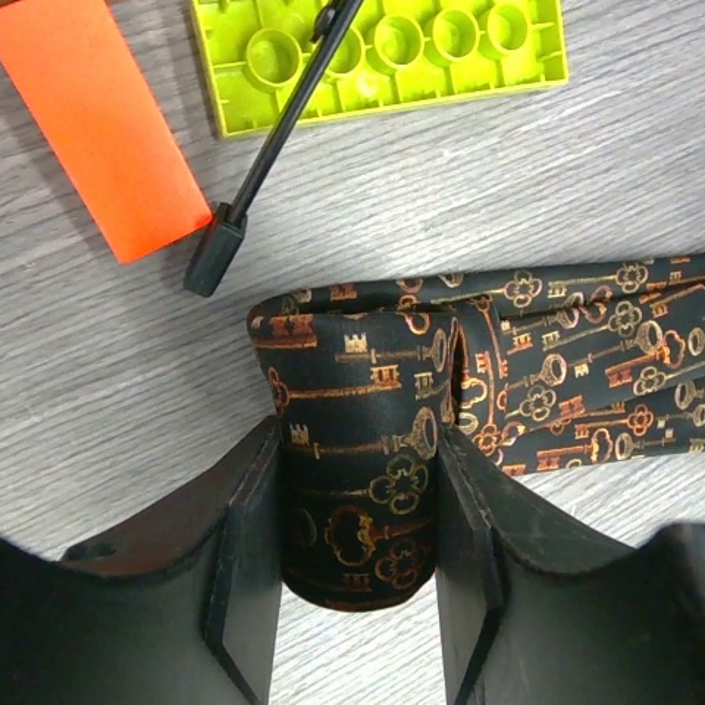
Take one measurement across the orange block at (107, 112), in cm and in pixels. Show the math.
Physical size ≈ 2.4 cm
Edges: (50, 144), (149, 90)
Apparent size = √((149 − 50)² + (144 − 90)²) = 113 px
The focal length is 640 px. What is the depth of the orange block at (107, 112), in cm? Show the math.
Distance = focal length × physical size / apparent size = 640 × 2.4 / 113 = 13.6 cm
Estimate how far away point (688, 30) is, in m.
0.200
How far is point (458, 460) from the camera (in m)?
0.112
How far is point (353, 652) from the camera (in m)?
0.199
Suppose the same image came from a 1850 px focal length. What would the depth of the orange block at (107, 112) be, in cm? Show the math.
Distance = focal length × physical size / apparent size = 1850 × 2.4 / 113 = 39.3 cm
